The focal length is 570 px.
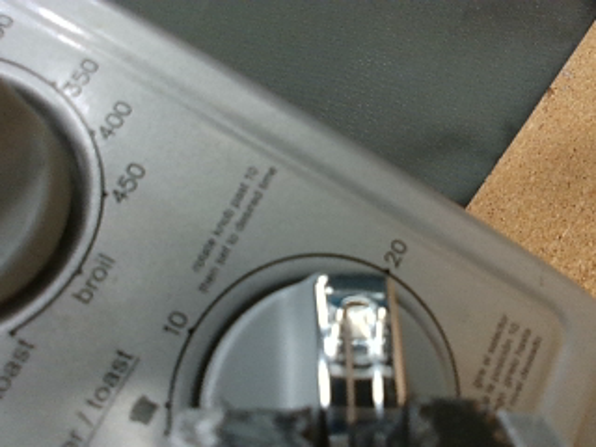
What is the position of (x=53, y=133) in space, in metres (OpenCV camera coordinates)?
(-0.036, -0.013, 0.082)

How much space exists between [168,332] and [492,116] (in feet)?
1.058

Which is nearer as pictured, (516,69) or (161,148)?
(161,148)

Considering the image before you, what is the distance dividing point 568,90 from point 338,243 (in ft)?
0.912

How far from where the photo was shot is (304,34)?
0.361 metres

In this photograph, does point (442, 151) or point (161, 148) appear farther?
point (442, 151)

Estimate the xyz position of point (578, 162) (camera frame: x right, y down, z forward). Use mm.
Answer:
(128, -28, 271)

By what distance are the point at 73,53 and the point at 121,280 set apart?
3.5 centimetres

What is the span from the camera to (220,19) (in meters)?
0.359

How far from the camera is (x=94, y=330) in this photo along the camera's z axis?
0.078m

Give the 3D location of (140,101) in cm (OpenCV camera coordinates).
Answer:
(-2.5, -1.8, 8.5)

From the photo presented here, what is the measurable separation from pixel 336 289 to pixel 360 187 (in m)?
0.018

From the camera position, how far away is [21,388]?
75mm

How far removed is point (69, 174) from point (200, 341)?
3.0 cm

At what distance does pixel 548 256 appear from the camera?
253mm

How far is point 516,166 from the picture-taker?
322 millimetres

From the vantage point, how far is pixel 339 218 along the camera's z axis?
0.088 metres

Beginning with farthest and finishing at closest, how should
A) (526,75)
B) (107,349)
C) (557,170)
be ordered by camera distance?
(526,75) → (557,170) → (107,349)

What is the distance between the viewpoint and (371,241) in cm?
8.9

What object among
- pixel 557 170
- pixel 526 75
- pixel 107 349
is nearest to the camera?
pixel 107 349

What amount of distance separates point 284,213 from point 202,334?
0.021 meters

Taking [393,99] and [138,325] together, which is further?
[393,99]

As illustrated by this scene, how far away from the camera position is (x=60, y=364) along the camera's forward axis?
7.7cm
